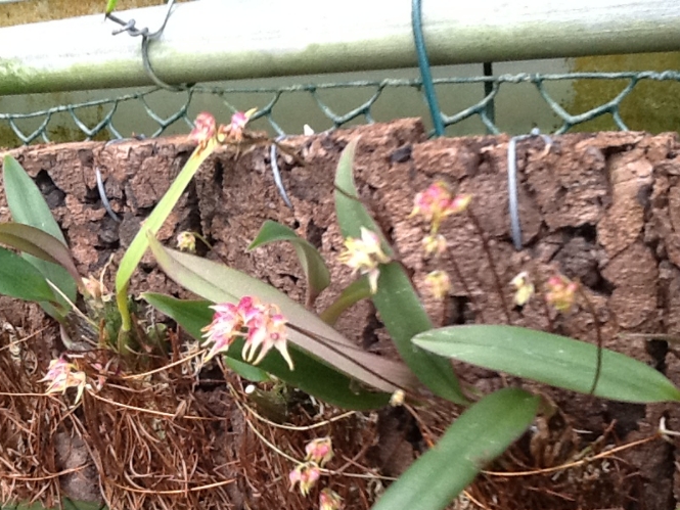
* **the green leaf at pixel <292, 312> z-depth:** 17.6 inches
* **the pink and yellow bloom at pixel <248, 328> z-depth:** 16.0 inches
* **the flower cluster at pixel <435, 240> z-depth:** 16.7 inches
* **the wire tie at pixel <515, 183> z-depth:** 17.8 inches
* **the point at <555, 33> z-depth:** 18.6 inches
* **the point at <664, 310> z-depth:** 17.3 inches
